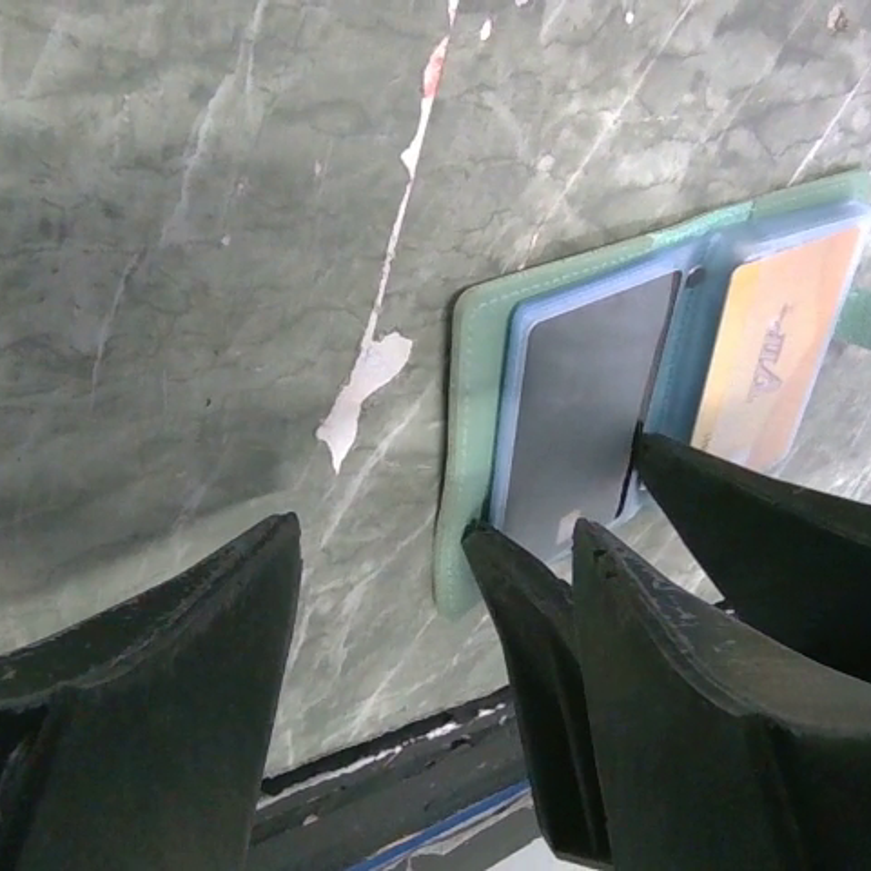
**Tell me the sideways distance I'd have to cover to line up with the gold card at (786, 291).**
right by 9.4 cm

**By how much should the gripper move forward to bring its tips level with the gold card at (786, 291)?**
8.9 cm

